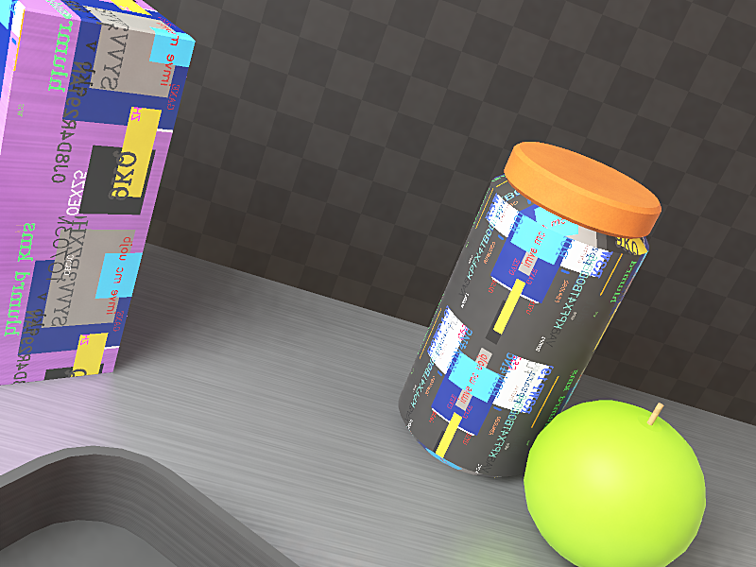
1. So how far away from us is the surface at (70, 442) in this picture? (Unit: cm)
About 32.8 centimetres
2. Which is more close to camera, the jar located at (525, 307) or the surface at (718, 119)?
The jar located at (525, 307)
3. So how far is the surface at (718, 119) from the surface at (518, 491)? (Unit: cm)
About 28.9 centimetres
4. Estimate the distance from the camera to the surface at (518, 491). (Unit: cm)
About 40.3 centimetres
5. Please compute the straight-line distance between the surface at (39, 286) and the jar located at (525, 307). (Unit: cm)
About 20.1 centimetres
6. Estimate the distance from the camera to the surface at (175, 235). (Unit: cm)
About 56.3 centimetres
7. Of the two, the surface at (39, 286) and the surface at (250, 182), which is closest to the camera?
The surface at (39, 286)
